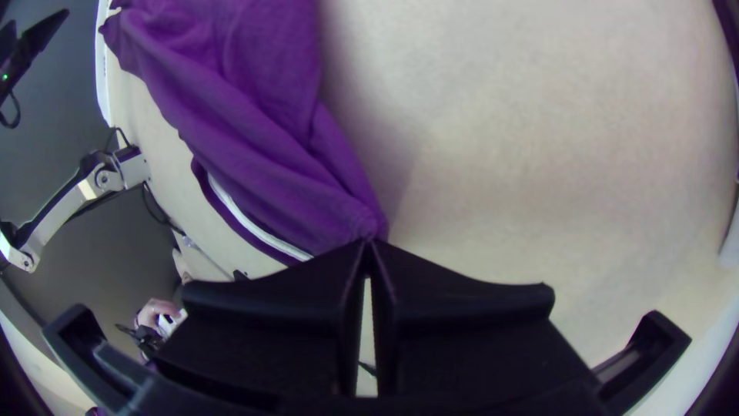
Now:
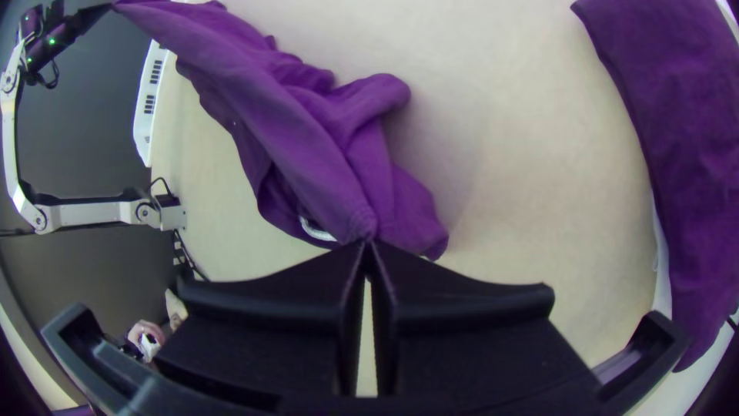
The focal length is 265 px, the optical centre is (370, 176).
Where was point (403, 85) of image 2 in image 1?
out of view
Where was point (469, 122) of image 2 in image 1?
out of view
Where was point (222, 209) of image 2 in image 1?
[171, 141]
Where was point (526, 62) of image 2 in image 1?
out of view
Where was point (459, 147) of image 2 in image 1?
out of view
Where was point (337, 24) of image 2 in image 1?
out of view
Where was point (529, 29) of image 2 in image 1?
out of view
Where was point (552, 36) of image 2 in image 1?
out of view
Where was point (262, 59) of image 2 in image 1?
out of view
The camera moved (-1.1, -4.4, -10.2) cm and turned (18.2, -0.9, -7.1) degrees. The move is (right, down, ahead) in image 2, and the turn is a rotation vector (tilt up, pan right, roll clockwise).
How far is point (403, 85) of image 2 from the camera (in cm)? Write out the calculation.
Same point in image 1: out of view, so can't triangulate
Depth: about 21.9 cm
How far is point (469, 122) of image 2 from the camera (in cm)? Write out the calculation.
Same point in image 1: out of view, so can't triangulate
Depth: about 20.8 cm
